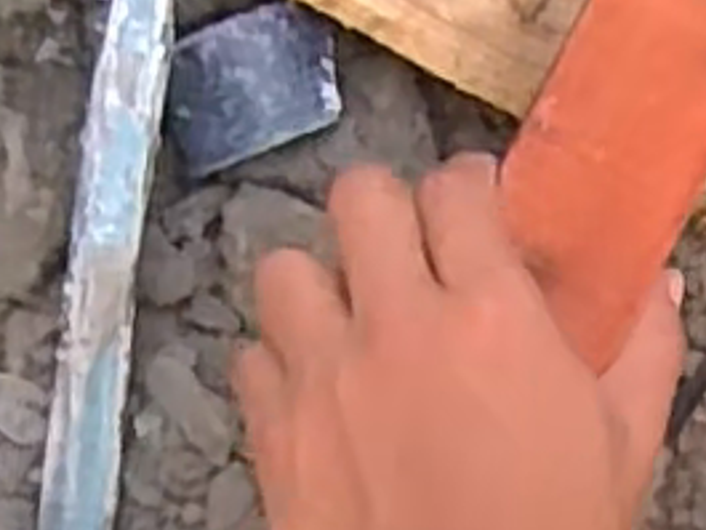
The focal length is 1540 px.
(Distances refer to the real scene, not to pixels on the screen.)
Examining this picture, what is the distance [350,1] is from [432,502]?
0.172m

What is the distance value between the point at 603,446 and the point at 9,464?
0.208 meters

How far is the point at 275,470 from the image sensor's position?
0.395 meters

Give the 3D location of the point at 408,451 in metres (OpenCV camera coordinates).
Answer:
(0.014, 0.045, 0.371)

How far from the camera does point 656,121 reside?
415mm

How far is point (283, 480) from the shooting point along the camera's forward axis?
392mm

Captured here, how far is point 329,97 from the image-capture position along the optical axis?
49.1cm

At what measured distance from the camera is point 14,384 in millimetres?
505

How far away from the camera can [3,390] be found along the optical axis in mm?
503

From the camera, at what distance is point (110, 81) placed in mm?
453

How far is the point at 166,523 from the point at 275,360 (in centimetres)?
10.2

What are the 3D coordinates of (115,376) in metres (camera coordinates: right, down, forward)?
(-0.067, 0.033, 0.463)

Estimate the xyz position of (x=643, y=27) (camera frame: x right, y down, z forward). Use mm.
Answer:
(79, -65, 415)

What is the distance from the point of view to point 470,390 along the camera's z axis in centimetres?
36.7

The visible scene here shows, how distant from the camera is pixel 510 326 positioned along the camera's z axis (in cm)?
37.3
